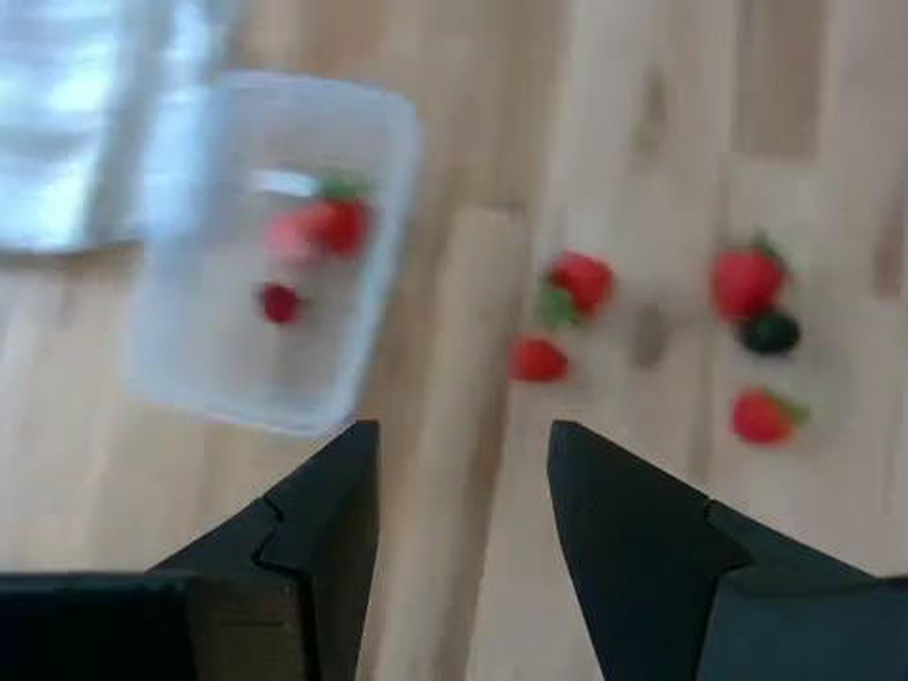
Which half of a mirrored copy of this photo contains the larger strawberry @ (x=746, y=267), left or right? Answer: left
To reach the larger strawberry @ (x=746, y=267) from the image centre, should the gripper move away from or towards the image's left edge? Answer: away from
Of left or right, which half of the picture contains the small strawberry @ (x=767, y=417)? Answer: right
